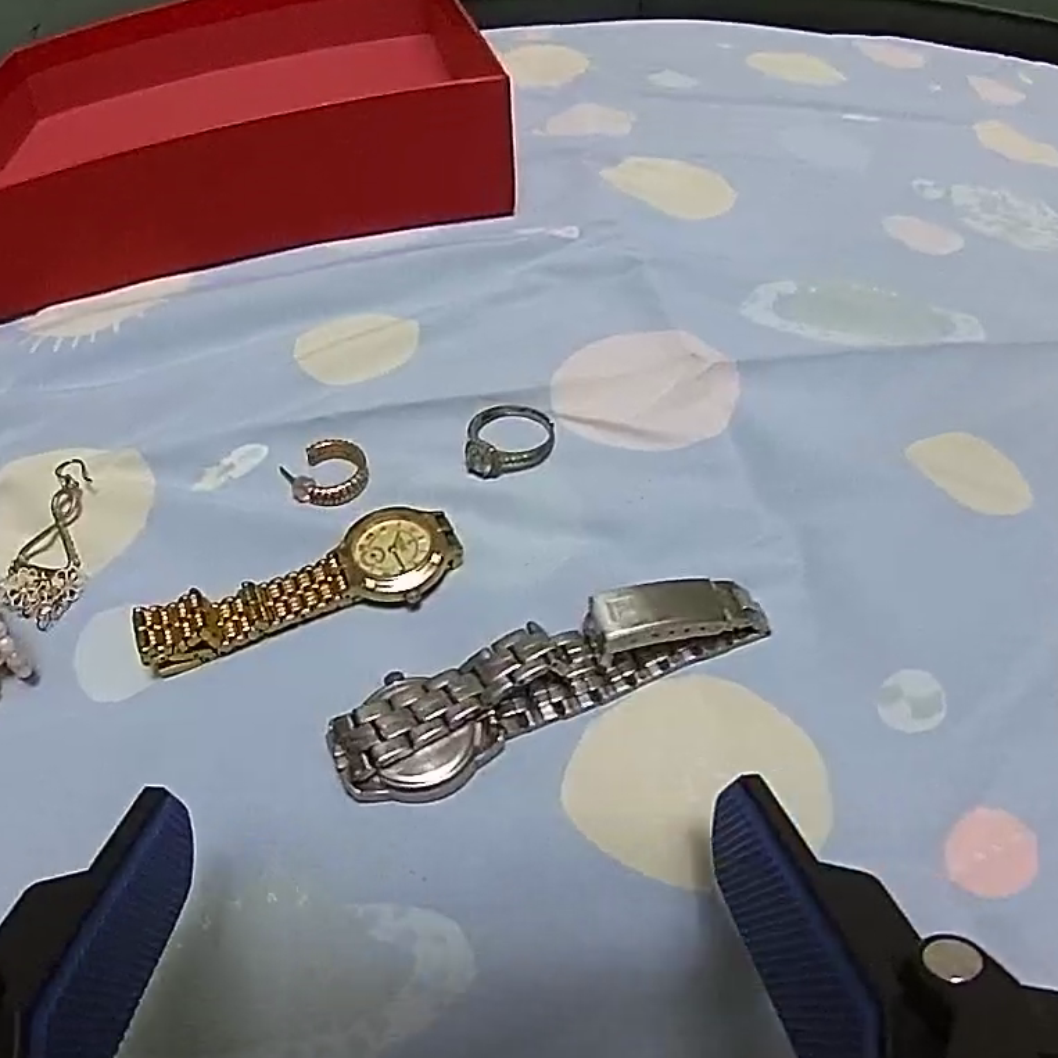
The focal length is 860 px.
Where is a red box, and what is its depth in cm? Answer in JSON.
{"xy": [185, 190], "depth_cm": 24.3}
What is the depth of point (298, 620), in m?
0.172
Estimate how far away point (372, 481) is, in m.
0.194
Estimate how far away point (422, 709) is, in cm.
15.5
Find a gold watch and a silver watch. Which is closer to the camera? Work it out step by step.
Gold watch: pixel (393, 553), depth ≈ 17.7 cm
Silver watch: pixel (416, 735), depth ≈ 15.1 cm
Comparison: 15.1 < 17.7
Closer: silver watch
